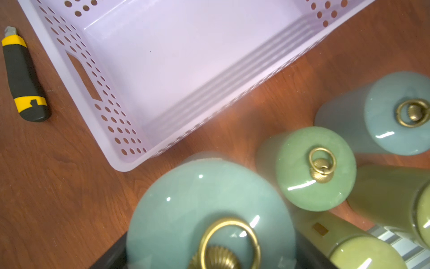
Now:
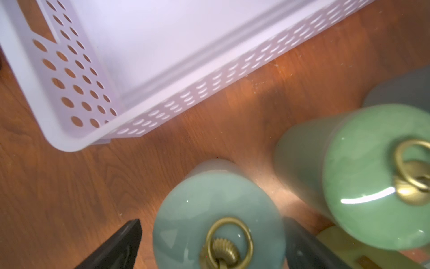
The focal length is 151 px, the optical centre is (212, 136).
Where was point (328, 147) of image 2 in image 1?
[277, 155]
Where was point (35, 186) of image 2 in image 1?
[80, 200]
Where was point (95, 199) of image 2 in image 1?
[126, 205]
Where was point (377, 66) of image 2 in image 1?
[322, 90]
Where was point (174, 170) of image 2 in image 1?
hidden
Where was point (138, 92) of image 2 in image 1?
[153, 123]
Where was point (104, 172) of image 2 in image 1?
[132, 184]
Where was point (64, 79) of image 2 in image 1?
[111, 125]
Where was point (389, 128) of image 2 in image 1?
[307, 142]
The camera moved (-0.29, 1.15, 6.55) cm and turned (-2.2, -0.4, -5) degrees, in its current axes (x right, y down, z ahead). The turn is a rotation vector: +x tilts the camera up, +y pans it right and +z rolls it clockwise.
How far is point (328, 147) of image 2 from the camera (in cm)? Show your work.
Same point in image 1: (277, 155)
Lens distortion: small
Without the rotation = (277, 155) rotated by (2.2, 0.4, 5) degrees = (276, 155)
Parallax in x = 276 - 328 = -52 px
Pixels from centre = 276 - 212 = 64 px
Depth = (focal length * move right - pixels from centre * move ahead) / parallax = (151 * (-0.29) - 64 * 6.55) / (-52) = (-43.79 - 419.2) / (-52) = -462.99 / (-52) = 8.9 cm
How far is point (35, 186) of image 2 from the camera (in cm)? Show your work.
Same point in image 1: (80, 200)
Lens distortion: small, but non-square pixels can throw off triangulation
Depth by eye ≈ 18.3 cm
